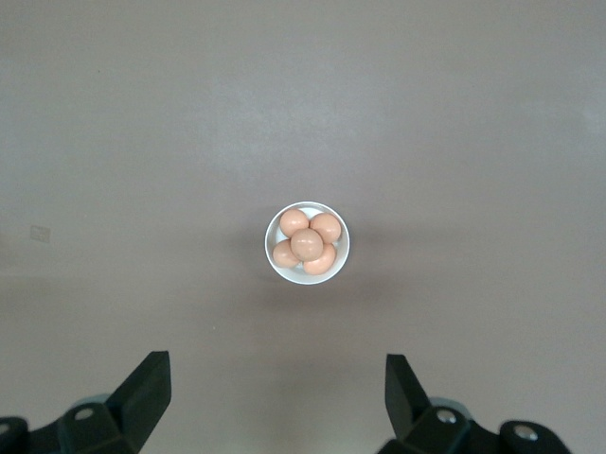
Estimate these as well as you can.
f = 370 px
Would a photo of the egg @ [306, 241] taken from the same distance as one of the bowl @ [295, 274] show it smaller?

yes

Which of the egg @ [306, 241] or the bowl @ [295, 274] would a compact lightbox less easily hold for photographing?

the bowl

